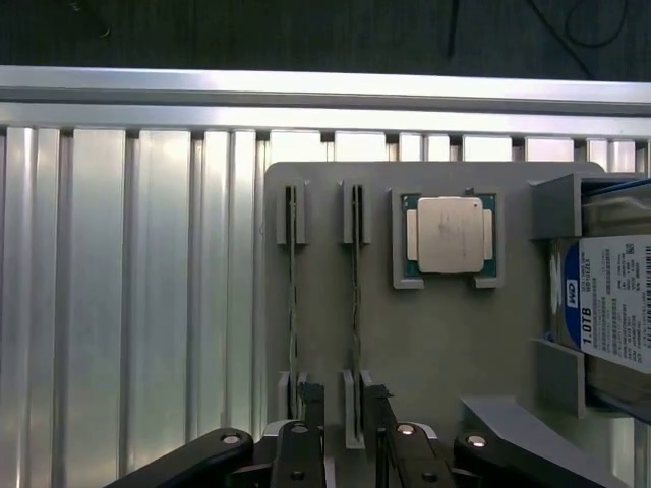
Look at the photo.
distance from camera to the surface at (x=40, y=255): 24.1 cm
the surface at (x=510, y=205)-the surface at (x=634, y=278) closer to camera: the surface at (x=634, y=278)
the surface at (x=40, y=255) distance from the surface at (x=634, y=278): 31.5 cm
